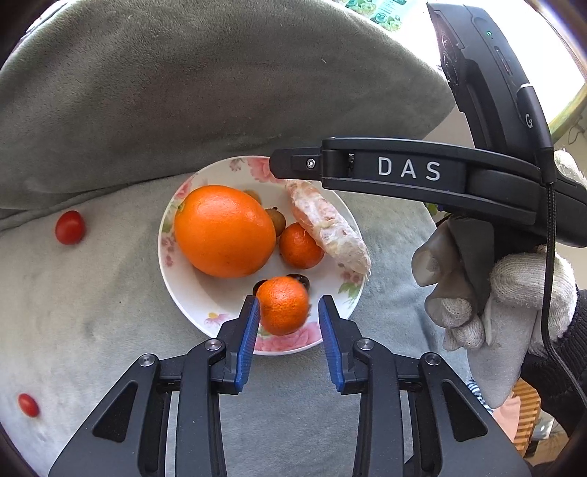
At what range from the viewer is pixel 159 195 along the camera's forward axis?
0.189 metres

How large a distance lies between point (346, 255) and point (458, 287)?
88 mm

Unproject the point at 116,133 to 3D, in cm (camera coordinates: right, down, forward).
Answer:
(-13.0, -8.3, 11.8)

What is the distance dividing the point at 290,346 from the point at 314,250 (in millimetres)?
80

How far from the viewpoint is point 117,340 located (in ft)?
0.421

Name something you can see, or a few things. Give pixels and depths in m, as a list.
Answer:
- small mandarin (301, 246): 0.183 m
- floral white plate (191, 294): 0.148 m
- peeled pomelo segment (330, 228): 0.166 m

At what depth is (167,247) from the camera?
0.492 feet

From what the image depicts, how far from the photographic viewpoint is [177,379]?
0.063m

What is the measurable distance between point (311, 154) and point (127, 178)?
181mm

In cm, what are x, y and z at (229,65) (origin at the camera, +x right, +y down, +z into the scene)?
(-4.4, -12.9, 12.2)

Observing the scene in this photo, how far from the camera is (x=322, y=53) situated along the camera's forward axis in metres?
0.138

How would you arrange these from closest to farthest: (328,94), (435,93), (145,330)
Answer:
(145,330) → (328,94) → (435,93)

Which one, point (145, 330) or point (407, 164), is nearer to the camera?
point (407, 164)

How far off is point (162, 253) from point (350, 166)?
0.451 ft

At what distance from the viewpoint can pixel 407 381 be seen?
0.062 metres

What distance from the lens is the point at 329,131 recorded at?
24.8cm

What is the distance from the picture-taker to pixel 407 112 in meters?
0.241

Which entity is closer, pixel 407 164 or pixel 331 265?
pixel 407 164
